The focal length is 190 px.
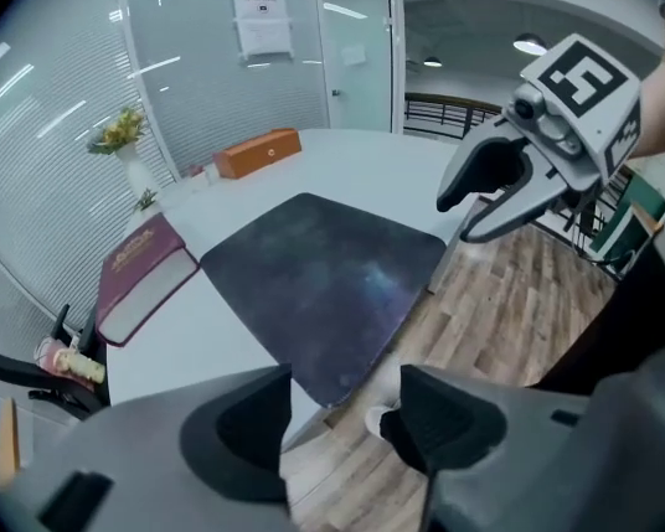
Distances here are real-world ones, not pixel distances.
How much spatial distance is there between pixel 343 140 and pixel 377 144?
0.503 ft

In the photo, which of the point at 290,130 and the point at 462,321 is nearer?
the point at 290,130

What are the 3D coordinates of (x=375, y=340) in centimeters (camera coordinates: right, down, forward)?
(3.3, 5.8, 13.5)

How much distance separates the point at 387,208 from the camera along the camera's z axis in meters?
0.26

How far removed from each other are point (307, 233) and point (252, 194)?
22.0cm

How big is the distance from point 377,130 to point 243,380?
2515 mm

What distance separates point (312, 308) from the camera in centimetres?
16.3

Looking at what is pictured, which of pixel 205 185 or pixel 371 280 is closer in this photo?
pixel 371 280

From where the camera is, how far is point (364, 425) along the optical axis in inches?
24.87

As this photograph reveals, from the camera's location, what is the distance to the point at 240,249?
0.24 m

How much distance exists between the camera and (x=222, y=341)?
0.15m

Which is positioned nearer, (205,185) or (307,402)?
(307,402)

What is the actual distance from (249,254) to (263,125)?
117.4 cm

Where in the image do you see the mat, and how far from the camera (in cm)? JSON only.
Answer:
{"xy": [326, 273], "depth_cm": 18.9}

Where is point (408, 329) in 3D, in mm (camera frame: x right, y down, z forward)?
(400, 335, 905)

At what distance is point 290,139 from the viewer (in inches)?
20.78

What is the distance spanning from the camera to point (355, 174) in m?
0.37

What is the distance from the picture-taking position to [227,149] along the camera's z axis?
511mm
